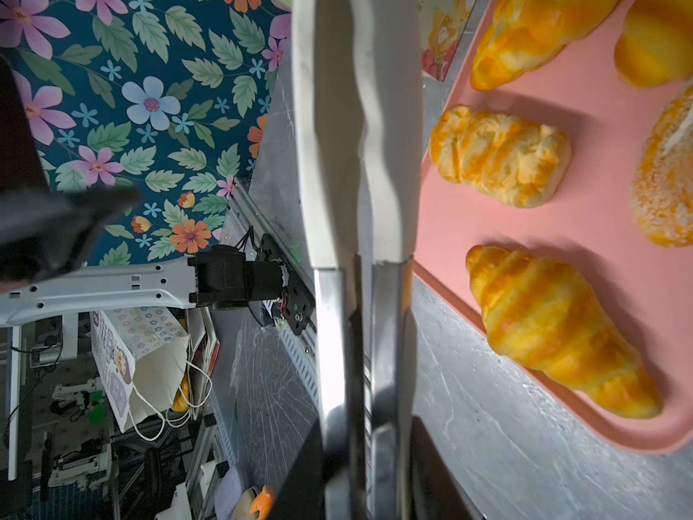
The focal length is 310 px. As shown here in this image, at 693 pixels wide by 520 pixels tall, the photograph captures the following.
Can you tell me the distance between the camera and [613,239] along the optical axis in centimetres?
20.6

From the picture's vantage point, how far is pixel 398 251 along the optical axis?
0.067 meters

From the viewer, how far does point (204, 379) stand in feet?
2.733

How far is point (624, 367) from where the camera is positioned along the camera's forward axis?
0.183 m

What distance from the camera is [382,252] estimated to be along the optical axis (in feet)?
0.221

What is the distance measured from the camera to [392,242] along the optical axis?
0.218 feet

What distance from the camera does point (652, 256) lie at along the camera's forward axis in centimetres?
19.1

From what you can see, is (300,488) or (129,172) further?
(129,172)

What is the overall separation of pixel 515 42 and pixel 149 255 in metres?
0.794

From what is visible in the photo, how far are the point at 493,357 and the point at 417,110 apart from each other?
0.882ft

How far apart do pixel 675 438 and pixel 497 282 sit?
0.436ft

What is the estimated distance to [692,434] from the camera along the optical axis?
0.554 ft

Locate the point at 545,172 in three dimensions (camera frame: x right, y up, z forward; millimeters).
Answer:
(139, 58, 208)

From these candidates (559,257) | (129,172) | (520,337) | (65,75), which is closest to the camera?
(520,337)

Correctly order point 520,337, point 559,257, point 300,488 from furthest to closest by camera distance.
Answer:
point 559,257 → point 520,337 → point 300,488

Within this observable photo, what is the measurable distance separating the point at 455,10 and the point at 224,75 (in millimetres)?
504

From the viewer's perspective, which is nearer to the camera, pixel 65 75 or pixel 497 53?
pixel 497 53

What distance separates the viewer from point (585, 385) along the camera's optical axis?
0.194 metres

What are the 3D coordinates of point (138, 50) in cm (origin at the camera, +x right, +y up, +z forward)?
(-35.3, 33.5, 55.0)

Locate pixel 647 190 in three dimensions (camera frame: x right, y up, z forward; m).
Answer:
(0.176, 0.038, 0.170)

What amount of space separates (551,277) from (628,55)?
14.1cm

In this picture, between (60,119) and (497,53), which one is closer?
(497,53)

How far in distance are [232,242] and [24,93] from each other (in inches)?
15.35
